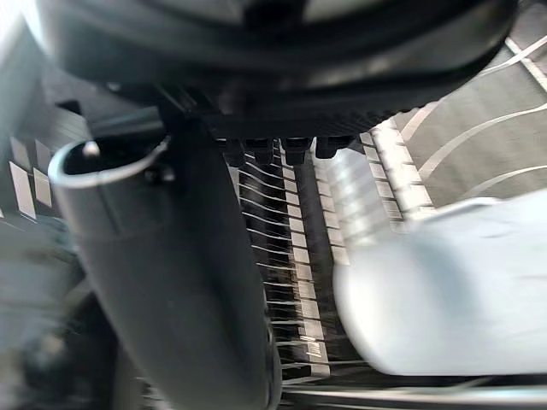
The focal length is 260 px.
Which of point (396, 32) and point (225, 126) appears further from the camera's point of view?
point (225, 126)

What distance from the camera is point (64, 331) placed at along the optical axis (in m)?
0.178

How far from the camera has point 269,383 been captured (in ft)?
0.273

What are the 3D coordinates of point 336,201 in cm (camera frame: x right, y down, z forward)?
(8.8, -1.2, 38.5)

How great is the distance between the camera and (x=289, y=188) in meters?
0.357

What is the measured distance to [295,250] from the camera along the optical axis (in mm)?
312

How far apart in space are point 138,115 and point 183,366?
5.8 centimetres

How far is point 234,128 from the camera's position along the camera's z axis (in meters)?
0.079

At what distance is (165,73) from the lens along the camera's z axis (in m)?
0.048

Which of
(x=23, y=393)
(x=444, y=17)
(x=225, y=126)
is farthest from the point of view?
(x=23, y=393)

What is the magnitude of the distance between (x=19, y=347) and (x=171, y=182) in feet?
0.683

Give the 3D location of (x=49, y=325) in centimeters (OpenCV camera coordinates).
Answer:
(-15.6, 7.9, 17.6)

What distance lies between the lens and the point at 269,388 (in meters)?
0.084

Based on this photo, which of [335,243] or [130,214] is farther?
[335,243]

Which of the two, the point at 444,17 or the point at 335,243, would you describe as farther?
the point at 335,243

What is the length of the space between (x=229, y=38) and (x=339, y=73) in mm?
22

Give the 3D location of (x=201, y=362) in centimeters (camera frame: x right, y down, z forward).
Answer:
(-1.9, 3.7, 6.3)

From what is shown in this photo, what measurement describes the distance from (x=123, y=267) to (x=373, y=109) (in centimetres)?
6.6

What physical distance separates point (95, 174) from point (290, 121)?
0.169ft

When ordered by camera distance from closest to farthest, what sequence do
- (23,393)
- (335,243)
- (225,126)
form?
(225,126), (23,393), (335,243)

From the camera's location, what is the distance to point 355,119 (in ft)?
0.249

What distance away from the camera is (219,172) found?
0.198 feet

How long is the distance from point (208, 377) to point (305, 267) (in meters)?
0.246
